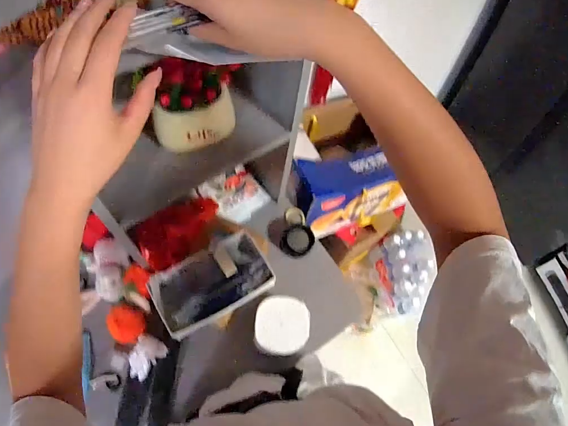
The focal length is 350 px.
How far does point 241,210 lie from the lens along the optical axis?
2.304 ft

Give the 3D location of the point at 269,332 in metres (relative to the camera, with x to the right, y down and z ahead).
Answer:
(-0.018, 0.182, 0.506)

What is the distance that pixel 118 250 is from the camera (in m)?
0.594

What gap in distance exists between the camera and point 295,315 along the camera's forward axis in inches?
20.44

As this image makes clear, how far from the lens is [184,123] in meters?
0.445

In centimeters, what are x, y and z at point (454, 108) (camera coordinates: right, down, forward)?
(93.5, -55.1, 163.1)

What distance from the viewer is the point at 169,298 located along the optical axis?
49.4cm

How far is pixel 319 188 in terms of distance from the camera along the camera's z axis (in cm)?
80.7

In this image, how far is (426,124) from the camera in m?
0.217

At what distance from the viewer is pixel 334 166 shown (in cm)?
82.4

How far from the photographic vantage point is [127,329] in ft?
1.845

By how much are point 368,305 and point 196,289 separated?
1030 millimetres

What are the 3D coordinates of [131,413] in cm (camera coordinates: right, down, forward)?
(-26.4, 36.9, 50.7)
